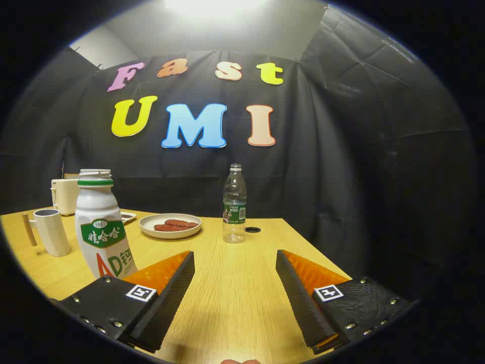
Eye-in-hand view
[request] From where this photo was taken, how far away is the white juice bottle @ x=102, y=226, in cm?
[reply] 10.1 cm
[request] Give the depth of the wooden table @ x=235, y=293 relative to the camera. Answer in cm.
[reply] 19.1 cm
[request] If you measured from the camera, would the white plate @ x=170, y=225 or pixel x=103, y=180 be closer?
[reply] pixel x=103, y=180
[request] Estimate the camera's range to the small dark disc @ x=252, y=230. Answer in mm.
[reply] 517 mm
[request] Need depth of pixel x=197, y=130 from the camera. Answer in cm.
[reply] 88.2 cm
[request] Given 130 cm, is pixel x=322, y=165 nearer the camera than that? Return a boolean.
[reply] true
